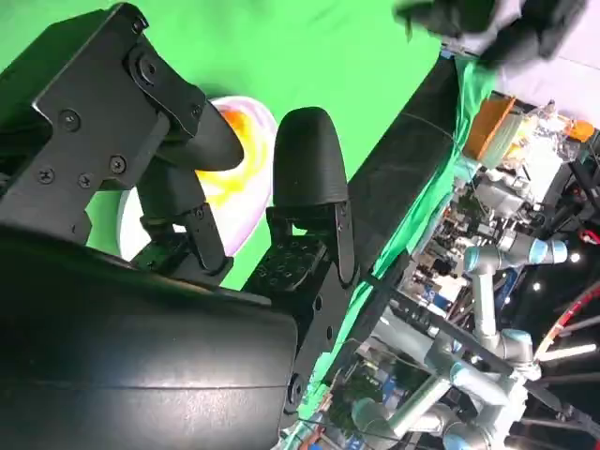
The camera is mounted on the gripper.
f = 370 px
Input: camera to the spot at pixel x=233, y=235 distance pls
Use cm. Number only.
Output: 35.7
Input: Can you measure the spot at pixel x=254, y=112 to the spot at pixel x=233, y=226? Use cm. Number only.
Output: 11.3
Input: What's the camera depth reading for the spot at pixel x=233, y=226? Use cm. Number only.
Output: 35.5
